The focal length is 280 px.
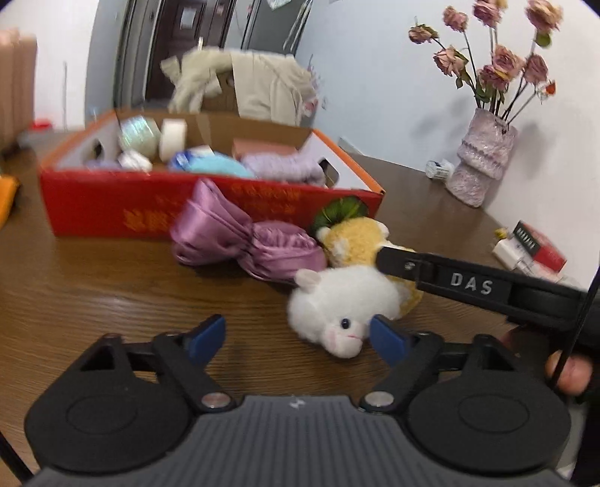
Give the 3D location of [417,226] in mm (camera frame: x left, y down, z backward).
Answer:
(-181, -36, -399)

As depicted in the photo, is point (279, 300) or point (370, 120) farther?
point (370, 120)

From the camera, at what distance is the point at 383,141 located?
1092 mm

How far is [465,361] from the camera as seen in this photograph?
79 mm

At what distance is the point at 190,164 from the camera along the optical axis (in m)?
0.266

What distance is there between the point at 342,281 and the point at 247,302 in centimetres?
7.4

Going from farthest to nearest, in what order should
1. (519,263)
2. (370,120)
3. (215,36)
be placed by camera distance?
(215,36)
(370,120)
(519,263)

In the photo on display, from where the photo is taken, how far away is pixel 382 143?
1.098 meters

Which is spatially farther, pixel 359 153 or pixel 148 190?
pixel 359 153

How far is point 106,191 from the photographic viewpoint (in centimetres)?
18.2

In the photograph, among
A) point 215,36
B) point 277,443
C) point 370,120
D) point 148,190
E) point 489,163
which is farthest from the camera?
point 215,36

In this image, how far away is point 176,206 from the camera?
0.693ft

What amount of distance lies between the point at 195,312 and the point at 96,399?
138mm

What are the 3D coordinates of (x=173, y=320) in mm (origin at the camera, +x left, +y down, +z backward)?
(85, 48, -174)

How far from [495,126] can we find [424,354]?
65.0 centimetres

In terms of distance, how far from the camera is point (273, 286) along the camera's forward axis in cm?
22.4

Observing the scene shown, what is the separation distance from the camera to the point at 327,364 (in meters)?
0.179

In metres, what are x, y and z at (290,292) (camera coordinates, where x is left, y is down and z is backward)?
(0.006, 0.034, -0.224)

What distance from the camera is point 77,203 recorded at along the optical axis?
0.178m

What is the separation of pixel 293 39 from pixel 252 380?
3038mm

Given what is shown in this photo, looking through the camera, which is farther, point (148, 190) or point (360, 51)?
point (360, 51)

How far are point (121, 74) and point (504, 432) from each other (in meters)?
3.910

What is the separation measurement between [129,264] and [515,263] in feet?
1.761
